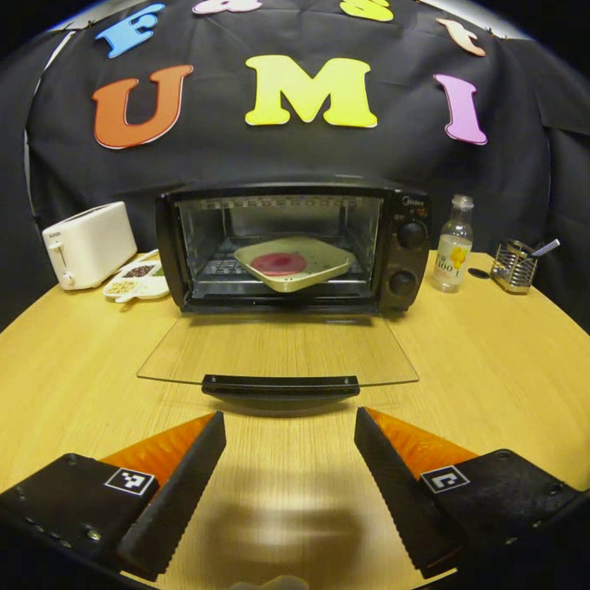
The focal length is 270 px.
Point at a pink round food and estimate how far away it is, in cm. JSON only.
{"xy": [278, 264], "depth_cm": 35.8}
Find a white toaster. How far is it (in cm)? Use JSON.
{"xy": [87, 241], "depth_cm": 38.7}
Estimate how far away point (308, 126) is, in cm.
52.2
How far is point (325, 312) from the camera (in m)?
0.344
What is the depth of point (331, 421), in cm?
22.0
